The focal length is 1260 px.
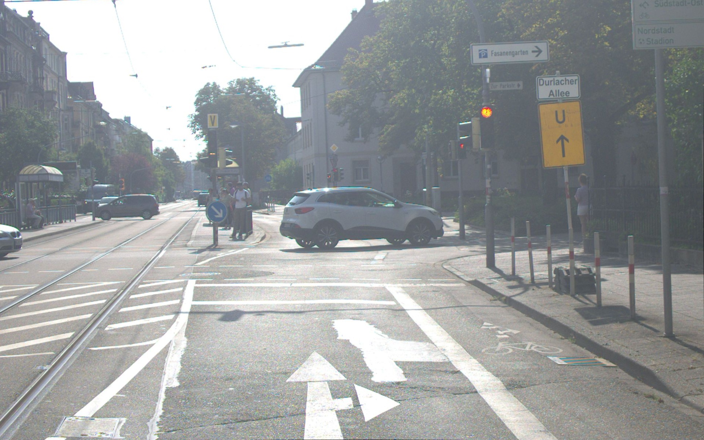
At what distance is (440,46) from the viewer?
144ft

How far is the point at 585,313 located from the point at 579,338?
1.42m

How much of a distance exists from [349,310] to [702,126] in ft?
24.1

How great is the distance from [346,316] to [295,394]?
586cm

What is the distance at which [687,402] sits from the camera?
375 inches

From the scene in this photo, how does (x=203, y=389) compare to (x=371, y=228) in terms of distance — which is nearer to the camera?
(x=203, y=389)

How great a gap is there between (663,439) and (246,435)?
267 centimetres

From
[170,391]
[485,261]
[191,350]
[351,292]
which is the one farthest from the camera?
[485,261]

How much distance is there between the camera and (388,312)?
16.2 metres

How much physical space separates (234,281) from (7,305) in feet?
15.3

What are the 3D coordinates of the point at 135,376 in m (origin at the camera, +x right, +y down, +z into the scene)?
(-1.80, 1.34, 10.54)

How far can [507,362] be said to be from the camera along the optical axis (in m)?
11.6

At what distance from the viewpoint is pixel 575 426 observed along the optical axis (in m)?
8.56

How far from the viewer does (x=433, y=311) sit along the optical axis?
16.4 meters

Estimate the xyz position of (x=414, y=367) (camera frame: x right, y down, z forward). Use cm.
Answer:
(58, 134, 1120)

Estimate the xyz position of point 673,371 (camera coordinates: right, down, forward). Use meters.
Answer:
(2.68, 1.28, 10.40)

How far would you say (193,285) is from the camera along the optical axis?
803 inches

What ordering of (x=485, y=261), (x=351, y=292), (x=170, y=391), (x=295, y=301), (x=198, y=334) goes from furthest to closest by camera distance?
(x=485, y=261)
(x=351, y=292)
(x=295, y=301)
(x=198, y=334)
(x=170, y=391)

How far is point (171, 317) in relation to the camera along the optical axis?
15.4 m

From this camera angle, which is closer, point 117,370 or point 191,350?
point 117,370

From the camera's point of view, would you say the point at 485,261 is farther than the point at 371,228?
No

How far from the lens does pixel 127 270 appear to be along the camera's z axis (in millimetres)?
25178

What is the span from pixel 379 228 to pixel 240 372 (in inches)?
885
